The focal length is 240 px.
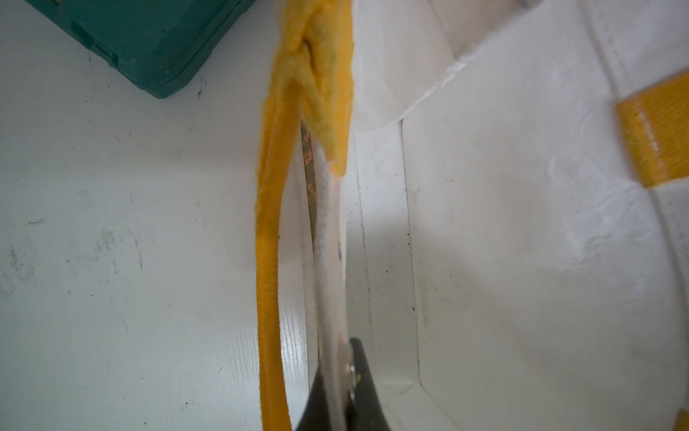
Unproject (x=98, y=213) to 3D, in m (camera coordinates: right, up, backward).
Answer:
(-0.234, 0.002, -0.229)

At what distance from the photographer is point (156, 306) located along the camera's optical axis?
241 millimetres

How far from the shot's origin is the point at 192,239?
0.248 meters

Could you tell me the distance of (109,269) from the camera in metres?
0.231

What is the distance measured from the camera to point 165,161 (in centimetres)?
24.3

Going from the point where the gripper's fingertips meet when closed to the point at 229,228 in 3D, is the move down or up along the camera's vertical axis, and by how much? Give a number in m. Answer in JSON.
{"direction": "up", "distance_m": 0.037}

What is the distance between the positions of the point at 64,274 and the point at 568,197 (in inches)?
16.00

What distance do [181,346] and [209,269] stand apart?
0.078 m

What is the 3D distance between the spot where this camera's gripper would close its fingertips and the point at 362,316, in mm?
206

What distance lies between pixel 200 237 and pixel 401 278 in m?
0.231

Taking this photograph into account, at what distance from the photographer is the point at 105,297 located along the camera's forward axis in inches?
9.08

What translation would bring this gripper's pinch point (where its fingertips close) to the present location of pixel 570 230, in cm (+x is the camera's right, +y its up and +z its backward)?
(14.1, 4.1, -5.4)

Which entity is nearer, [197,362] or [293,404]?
[197,362]

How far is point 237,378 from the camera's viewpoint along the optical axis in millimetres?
259

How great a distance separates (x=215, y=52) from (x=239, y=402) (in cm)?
35.0

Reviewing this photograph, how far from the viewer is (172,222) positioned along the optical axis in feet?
0.800

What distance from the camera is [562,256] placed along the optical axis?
15.8 centimetres

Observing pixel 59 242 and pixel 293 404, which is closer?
pixel 59 242

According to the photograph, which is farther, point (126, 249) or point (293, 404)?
point (293, 404)

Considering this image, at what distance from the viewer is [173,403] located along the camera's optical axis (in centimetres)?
24.4

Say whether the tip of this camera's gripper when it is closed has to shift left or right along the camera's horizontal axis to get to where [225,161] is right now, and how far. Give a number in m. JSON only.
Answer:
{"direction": "left", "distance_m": 0.125}

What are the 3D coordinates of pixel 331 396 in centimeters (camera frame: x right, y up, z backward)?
(-0.3, -4.7, -6.6)

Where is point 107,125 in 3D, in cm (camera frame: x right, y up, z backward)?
(-22.7, 8.1, -23.1)

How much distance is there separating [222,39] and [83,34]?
0.357 ft

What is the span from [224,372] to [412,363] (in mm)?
219
